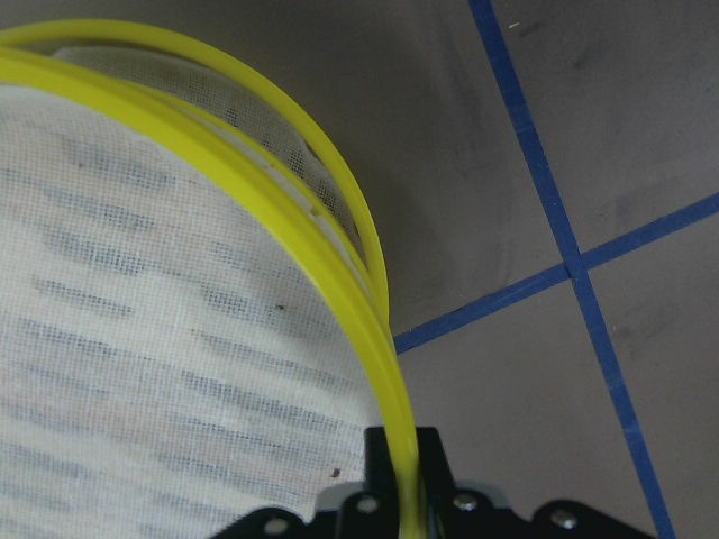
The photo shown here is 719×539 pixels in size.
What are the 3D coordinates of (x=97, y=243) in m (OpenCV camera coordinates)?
(-0.081, -0.007, 0.156)

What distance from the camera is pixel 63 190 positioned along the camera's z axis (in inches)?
5.91

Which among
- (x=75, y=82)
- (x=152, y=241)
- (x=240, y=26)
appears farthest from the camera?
(x=240, y=26)

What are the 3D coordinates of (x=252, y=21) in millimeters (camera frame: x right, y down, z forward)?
(-53, -113, 239)

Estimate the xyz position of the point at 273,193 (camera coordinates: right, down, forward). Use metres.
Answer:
(-0.021, -0.017, 0.119)

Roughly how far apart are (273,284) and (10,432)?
0.334 ft

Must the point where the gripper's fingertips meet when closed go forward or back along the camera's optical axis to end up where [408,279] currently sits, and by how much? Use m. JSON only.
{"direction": "forward", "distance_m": 0.107}

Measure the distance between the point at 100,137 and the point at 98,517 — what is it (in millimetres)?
127

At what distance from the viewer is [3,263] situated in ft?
0.517

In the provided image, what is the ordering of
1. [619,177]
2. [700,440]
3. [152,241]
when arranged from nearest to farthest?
1. [152,241]
2. [619,177]
3. [700,440]

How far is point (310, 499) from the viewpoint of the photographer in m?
0.169

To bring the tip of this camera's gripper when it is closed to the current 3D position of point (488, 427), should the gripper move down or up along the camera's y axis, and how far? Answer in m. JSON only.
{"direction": "down", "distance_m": 0.029}

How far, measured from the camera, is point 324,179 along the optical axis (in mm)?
219

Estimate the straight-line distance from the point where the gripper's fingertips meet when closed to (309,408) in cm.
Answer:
3.3

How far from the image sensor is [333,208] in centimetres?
22.5

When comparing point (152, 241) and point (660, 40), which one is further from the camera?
point (660, 40)

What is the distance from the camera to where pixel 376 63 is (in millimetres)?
247

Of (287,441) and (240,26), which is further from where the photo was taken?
(240,26)

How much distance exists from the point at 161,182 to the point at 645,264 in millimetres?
244

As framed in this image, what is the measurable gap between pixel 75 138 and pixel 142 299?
5.0 cm

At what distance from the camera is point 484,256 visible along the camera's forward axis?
0.879 feet

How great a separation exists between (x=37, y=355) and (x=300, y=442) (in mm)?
88

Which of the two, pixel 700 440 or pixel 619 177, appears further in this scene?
pixel 700 440

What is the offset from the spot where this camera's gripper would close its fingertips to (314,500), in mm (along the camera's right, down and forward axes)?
(-28, 16, 9)

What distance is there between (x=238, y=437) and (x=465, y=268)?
147 mm

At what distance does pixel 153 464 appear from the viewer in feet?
0.564

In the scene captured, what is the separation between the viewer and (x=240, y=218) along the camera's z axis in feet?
0.493
